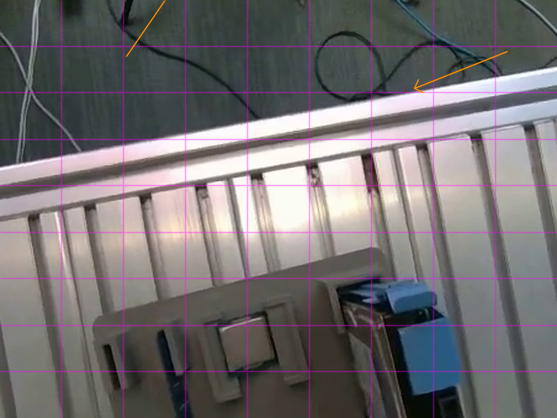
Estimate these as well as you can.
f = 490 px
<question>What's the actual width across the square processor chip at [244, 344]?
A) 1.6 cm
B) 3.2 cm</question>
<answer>B)</answer>
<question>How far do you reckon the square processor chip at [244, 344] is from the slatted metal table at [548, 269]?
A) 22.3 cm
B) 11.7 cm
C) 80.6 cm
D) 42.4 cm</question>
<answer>A)</answer>
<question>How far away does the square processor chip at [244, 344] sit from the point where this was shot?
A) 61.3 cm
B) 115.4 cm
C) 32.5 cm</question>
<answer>C)</answer>
